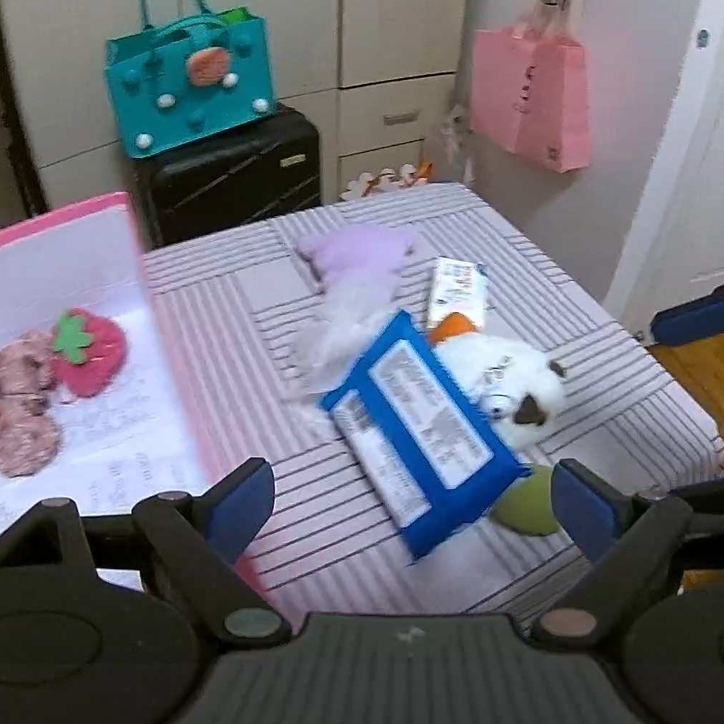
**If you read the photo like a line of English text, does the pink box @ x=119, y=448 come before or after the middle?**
Before.

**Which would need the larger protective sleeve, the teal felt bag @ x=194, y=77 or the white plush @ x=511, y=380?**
The teal felt bag.

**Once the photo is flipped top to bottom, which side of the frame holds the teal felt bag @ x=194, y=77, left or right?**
Left.

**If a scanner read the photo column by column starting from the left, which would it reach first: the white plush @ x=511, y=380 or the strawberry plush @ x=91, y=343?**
The strawberry plush.

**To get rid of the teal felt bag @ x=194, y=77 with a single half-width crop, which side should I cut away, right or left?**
Left.

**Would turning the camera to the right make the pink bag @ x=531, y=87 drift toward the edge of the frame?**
No.

